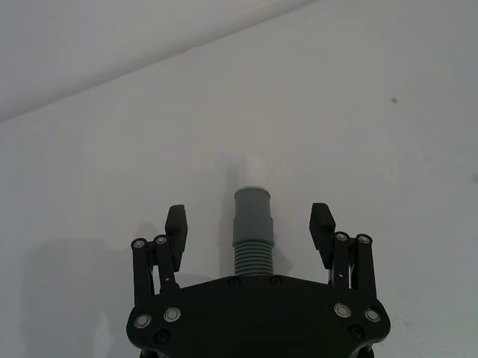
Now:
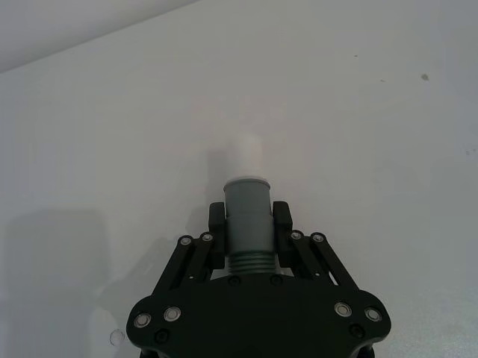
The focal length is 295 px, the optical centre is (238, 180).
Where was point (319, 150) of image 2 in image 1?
[305, 170]
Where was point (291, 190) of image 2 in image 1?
[282, 201]
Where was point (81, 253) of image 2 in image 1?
[122, 247]
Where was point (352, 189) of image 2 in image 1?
[330, 200]
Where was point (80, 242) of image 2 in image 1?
[122, 238]
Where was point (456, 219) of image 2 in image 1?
[415, 224]
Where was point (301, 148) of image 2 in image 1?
[290, 168]
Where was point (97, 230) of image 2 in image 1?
[134, 230]
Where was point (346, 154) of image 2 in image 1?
[326, 173]
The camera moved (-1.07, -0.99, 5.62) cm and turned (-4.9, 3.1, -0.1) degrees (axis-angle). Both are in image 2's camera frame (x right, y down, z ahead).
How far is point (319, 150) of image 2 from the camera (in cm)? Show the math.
Same point in image 1: (305, 170)
Lens distortion: small
Without the rotation = (305, 170) rotated by (4.9, -3.1, 0.1) degrees = (289, 145)
Shift in x = 289 − 319 = -30 px
Pixels from centre = 289 − 238 = 51 px
Depth = (focal length × move right − pixels from centre × move ahead) ÷ shift = (295 × (-1.07) − 51 × 5.62) ÷ (-30) = (-315.65 − 286.62) ÷ (-30) = -602.27 ÷ (-30) = 20.1 cm
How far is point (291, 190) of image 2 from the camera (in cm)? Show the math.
Same point in image 1: (282, 201)
Lens distortion: small
Without the rotation = (282, 201) rotated by (4.9, -3.1, 0.1) degrees = (266, 176)
Shift in x = 266 − 291 = -25 px
Pixels from centre = 266 − 238 = 28 px
Depth = (focal length × move right − pixels from centre × move ahead) ÷ shift = (295 × (-1.07) − 28 × 5.62) ÷ (-25) = (-315.65 − 157.36) ÷ (-25) = -473.01 ÷ (-25) = 18.9 cm
